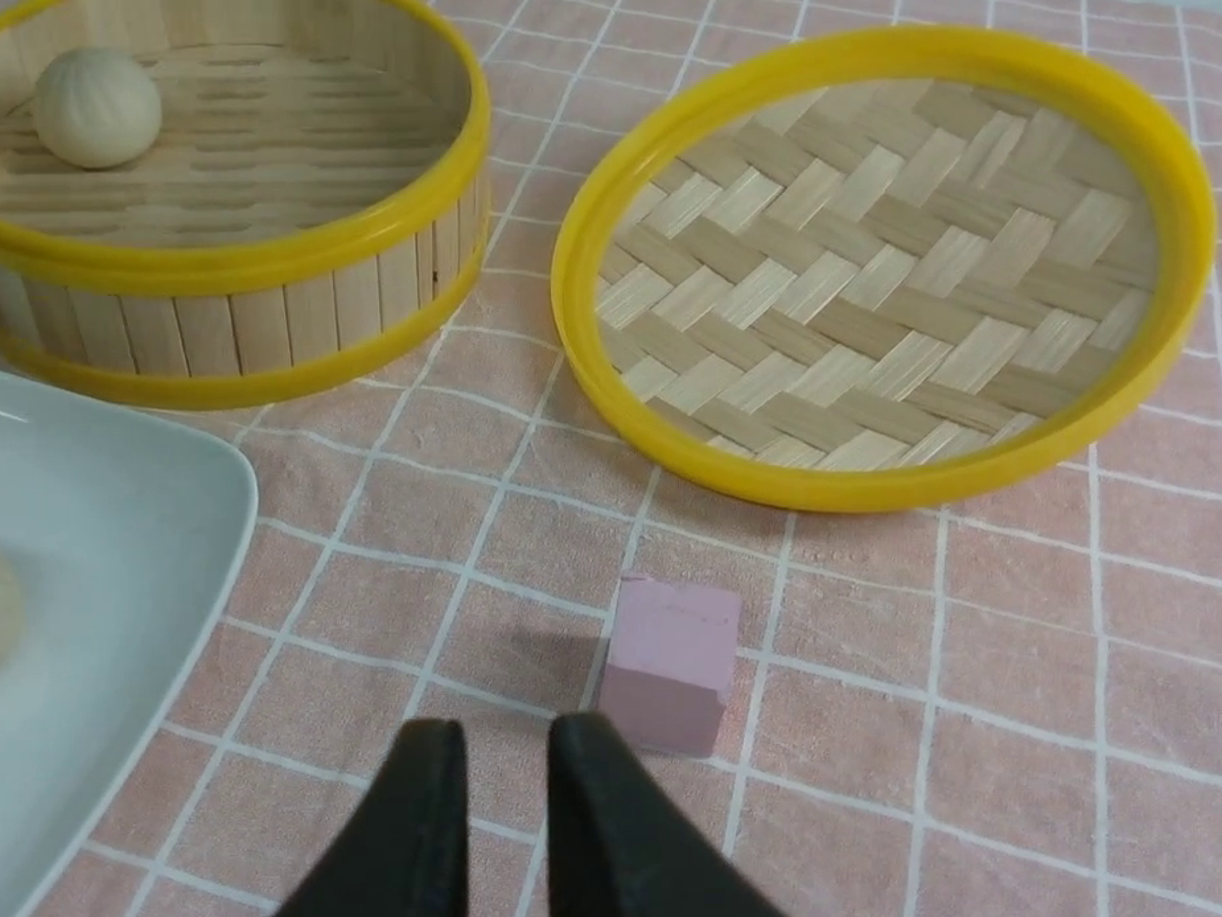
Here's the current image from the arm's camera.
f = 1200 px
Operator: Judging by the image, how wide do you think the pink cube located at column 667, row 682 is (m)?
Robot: 0.03
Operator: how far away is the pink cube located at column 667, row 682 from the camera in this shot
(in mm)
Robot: 323
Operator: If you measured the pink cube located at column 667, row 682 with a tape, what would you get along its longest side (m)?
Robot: 0.05
